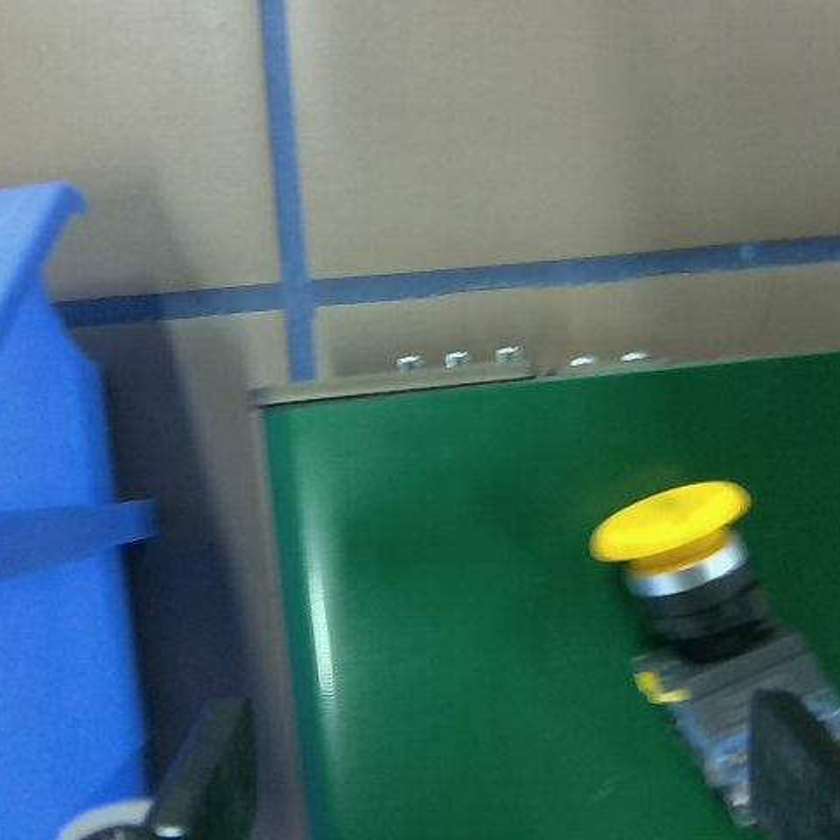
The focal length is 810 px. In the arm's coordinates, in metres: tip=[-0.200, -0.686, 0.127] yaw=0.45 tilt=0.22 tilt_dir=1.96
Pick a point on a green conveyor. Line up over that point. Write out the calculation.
Green conveyor: pixel (464, 643)
Spot straight below the gripper: (477, 658)
Error right in the picture ≈ -0.004 m
Error up in the picture ≈ 0.004 m
Picture right, in the arm's axes = (cos(yaw), sin(yaw)) = (cos(0.45), sin(0.45)) = (0.900, 0.435)
Picture up, in the arm's axes = (-sin(yaw), cos(yaw)) = (-0.435, 0.900)
Move = error right * picture right + error up * picture up = -0.004 * (0.900, 0.435) + 0.004 * (-0.435, 0.900) = (-0.005, 0.002) m
New position = tip + move = (-0.200, -0.686) + (-0.005, 0.002) = (-0.205, -0.684) m
Distance to move = sqrt((-0.005)^2 + 0.002^2) = 0.005 m
Lined up before the move (within 0.02 m)? 0.005 < 0.02, so yes
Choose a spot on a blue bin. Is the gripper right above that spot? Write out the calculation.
Blue bin: pixel (4, 699)
Spot straight below the gripper: (477, 658)
Error right in the picture ≈ -0.110 m
Error up in the picture ≈ -0.001 m
Picture right, in the arm's axes = (cos(yaw), sin(yaw)) = (cos(0.45), sin(0.45)) = (0.900, 0.435)
Picture up, in the arm's axes = (-sin(yaw), cos(yaw)) = (-0.435, 0.900)
Move = error right * picture right + error up * picture up = -0.110 * (0.900, 0.435) + (-0.001) * (-0.435, 0.900) = (-0.099, -0.049) m
New position = tip + move = (-0.200, -0.686) + (-0.099, -0.049) = (-0.299, -0.735) m
Distance to move = sqrt((-0.099)^2 + (-0.049)^2) = 0.110 m
Lined up (within 0.02 m)? 0.110 >= 0.02, so no
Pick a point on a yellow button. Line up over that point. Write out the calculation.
Yellow button: pixel (665, 532)
Spot straight below the gripper: (477, 658)
Error right in the picture ≈ 0.050 m
Error up in the picture ≈ 0.032 m
Picture right, in the arm's axes = (cos(yaw), sin(yaw)) = (cos(0.45), sin(0.45)) = (0.900, 0.435)
Picture up, in the arm's axes = (-sin(yaw), cos(yaw)) = (-0.435, 0.900)
Move = error right * picture right + error up * picture up = 0.050 * (0.900, 0.435) + 0.032 * (-0.435, 0.900) = (0.031, 0.051) m
New position = tip + move = (-0.200, -0.686) + (0.031, 0.051) = (-0.169, -0.635) m
Distance to move = sqrt(0.031^2 + 0.051^2) = 0.060 m
Lined up before the move (within 0.02 m)? 0.060 >= 0.02, so no
